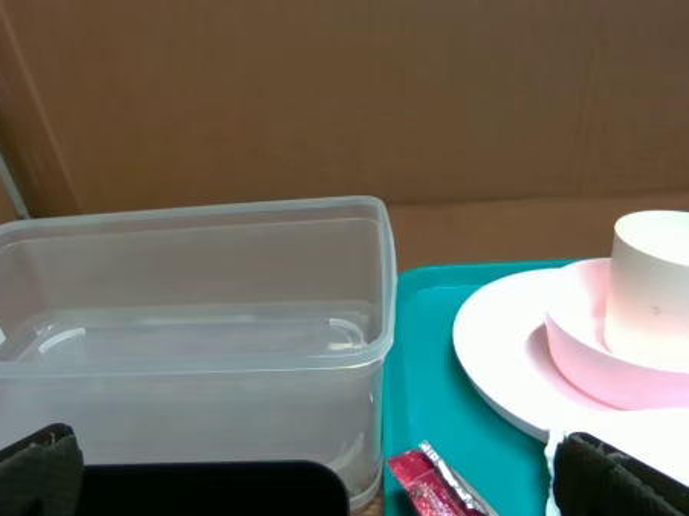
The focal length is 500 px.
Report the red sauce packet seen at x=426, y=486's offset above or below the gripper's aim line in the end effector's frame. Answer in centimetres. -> The TCP, moving up or down in the gripper's frame to center on the red sauce packet seen at x=426, y=486, needs to go 12.5 cm down.
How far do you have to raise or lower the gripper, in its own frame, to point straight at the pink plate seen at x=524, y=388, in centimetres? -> In the tool frame, the vertical correction needed to align with the pink plate seen at x=524, y=388 is 13.1 cm down.
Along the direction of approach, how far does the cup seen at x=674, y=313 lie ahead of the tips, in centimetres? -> Something like 17.0 cm.
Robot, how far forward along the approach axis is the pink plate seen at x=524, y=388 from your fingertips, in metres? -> 0.182 m.
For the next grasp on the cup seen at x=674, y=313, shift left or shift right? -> It's right for the cup seen at x=674, y=313.
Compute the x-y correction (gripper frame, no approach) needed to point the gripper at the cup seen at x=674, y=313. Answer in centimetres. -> To center the cup seen at x=674, y=313 on the tool axis, the gripper moves 20.0 cm right and 6.9 cm down.
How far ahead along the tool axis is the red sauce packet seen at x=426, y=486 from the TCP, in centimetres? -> Roughly 10.1 cm.
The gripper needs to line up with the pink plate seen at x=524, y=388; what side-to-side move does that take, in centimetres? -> Roughly 13.0 cm right for the pink plate seen at x=524, y=388.
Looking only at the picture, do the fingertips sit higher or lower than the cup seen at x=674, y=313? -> In the picture, the fingertips appear lower than the cup seen at x=674, y=313.
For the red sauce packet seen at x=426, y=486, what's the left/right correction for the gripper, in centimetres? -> Roughly 5.2 cm right.
